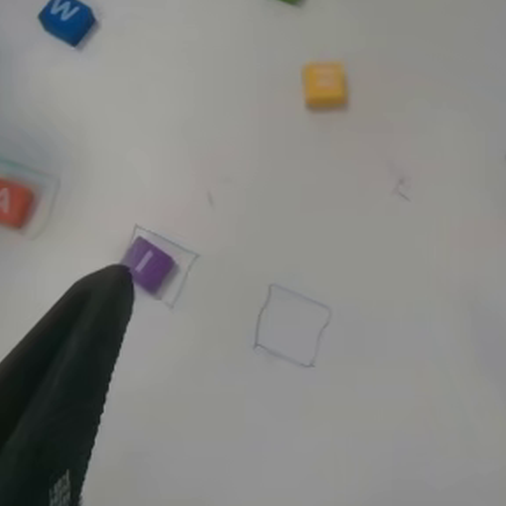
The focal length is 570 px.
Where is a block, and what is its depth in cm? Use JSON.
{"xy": [324, 76], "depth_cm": 44.1}
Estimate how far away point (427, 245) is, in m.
0.443
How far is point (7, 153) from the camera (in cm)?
42.9
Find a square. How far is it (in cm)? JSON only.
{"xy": [296, 317], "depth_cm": 42.7}
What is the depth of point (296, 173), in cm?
44.4
